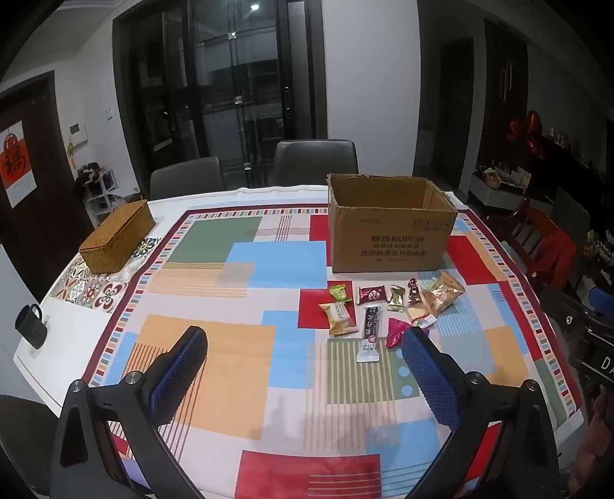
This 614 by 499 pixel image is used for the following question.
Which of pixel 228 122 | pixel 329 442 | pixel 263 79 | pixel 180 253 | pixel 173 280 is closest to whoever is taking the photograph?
pixel 329 442

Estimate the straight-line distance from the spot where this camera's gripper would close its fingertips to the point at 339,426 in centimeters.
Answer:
21.8

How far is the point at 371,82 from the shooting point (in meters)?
1.058

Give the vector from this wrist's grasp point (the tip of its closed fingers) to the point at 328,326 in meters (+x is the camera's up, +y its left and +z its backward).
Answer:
(-0.071, -0.040, -0.240)

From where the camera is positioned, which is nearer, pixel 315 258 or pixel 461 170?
pixel 315 258

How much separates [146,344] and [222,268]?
0.760 ft

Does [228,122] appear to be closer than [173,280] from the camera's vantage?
No

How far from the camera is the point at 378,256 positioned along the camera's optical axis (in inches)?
16.74

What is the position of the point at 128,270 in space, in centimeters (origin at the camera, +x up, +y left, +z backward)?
(-2.6, 46.8, -50.3)

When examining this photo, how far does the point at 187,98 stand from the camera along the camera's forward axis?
1255mm

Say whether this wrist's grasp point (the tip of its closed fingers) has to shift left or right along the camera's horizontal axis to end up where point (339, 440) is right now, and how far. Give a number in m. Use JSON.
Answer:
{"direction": "right", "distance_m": 0.045}

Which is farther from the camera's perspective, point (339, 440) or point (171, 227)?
point (171, 227)

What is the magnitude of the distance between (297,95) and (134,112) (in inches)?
52.16

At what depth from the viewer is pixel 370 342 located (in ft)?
1.064

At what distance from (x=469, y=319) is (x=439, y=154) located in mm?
3405

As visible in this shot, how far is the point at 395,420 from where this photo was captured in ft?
0.798

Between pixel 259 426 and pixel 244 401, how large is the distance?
1.69 inches

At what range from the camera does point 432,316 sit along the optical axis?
348 mm

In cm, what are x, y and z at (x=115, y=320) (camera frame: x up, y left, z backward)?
(-13.0, 40.9, -37.8)

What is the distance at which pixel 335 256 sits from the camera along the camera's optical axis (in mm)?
430

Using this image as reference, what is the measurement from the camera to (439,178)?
279.6 cm

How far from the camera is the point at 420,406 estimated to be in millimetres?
252

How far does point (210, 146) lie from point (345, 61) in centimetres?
111.2

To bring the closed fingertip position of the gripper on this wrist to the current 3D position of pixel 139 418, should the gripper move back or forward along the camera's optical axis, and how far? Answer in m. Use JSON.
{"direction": "back", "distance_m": 0.086}

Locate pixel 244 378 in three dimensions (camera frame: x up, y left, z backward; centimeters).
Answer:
(-17.0, 8.6, -30.4)

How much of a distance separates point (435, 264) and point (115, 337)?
26.58 inches

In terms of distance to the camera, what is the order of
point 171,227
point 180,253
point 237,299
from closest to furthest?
1. point 237,299
2. point 180,253
3. point 171,227
